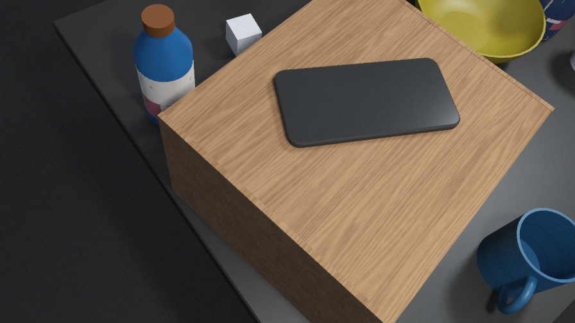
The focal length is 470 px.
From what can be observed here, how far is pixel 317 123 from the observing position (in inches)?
15.69

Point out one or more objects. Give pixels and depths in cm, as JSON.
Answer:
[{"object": "mug", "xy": [540, 247], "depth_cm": 54.4}, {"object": "bowl", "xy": [490, 25], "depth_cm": 71.5}, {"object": "phone", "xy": [364, 101], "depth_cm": 41.5}, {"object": "bottle", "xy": [162, 61], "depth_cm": 46.4}]

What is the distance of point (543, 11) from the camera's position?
668 mm

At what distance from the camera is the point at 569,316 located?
125.5cm

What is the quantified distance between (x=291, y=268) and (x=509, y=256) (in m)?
0.238

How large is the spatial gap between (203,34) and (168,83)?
17.7 centimetres

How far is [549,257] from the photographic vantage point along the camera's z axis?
53.4 cm

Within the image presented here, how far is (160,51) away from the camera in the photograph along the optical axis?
459 millimetres

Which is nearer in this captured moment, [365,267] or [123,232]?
[365,267]

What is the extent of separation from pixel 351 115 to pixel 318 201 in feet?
0.279

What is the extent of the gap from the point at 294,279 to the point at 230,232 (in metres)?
0.089

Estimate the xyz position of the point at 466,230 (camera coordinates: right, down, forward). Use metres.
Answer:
(0.215, 0.083, 0.561)

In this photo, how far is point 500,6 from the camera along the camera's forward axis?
71.7cm

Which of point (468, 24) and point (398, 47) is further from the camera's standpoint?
point (468, 24)

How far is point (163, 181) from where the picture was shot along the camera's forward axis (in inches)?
21.13

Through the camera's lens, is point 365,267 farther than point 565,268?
No

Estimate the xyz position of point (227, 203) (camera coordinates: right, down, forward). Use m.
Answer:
(-0.053, 0.037, 0.415)

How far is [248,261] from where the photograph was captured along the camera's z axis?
0.503 metres
